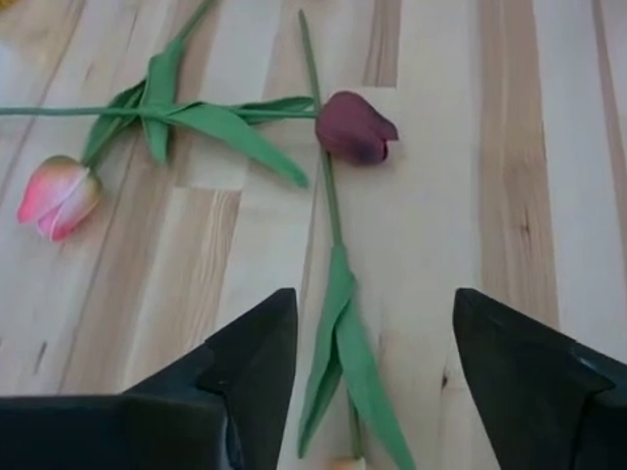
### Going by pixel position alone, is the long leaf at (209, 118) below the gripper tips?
no

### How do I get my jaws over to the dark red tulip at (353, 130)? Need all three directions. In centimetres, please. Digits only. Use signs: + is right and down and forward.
[-0.1, -2.9, 14.6]

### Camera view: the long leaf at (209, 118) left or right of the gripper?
left

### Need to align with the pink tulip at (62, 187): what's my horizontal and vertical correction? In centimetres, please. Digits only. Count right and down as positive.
[-16.2, 0.0]

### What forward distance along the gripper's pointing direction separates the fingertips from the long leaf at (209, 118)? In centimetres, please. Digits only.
17.2

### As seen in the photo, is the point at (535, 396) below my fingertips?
yes

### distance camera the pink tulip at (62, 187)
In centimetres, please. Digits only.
23.5

